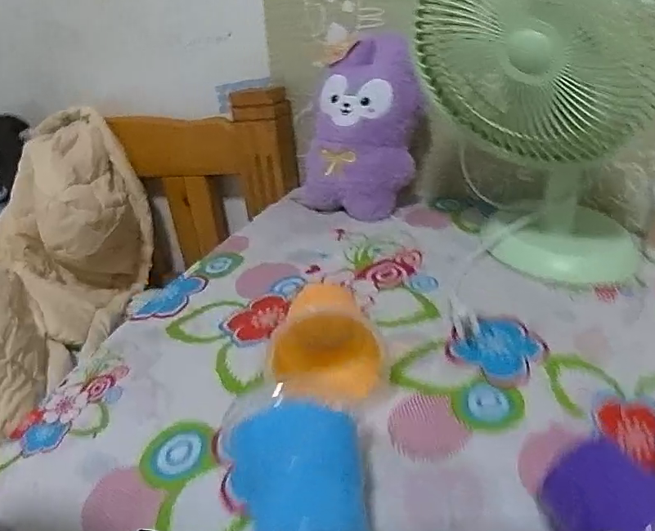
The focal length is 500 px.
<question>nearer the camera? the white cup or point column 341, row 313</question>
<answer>I'd need a view that shows the white cup, and this one doesn't.</answer>
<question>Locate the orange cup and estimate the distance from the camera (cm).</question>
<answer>column 328, row 345, 34.4 centimetres</answer>
